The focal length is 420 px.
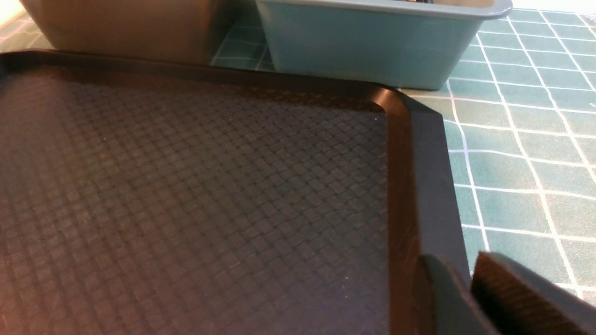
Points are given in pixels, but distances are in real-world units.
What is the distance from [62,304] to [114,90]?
0.701 feet

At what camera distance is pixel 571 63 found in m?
0.464

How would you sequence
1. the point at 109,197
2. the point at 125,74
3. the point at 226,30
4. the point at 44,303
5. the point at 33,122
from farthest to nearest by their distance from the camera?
the point at 226,30 → the point at 125,74 → the point at 33,122 → the point at 109,197 → the point at 44,303

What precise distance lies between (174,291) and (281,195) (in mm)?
97

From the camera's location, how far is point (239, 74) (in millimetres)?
400

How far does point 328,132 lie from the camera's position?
0.356 metres

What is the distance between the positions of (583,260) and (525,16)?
1.286 ft

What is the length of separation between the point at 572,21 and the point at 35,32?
645mm

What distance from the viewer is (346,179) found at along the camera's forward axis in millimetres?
315

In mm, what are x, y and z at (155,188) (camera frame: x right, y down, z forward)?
(-107, 10, 301)

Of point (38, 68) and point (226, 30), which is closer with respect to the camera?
point (38, 68)

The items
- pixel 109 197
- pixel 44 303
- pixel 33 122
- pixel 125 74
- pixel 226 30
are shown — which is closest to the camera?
pixel 44 303

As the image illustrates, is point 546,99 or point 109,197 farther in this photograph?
point 546,99

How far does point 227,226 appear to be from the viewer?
0.279 metres

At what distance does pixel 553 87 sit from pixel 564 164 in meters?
0.122

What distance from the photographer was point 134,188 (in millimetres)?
301

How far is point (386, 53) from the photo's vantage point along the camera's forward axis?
37.9 centimetres

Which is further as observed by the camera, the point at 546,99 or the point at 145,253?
the point at 546,99

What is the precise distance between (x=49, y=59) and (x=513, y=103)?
0.447 metres

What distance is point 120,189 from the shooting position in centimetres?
30.0

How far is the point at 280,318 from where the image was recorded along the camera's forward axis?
234mm

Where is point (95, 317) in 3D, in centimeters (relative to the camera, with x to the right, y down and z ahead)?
(-11.5, 7.8, 23.2)

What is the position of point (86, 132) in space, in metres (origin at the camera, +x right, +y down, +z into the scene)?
(-0.177, -0.034, 0.342)
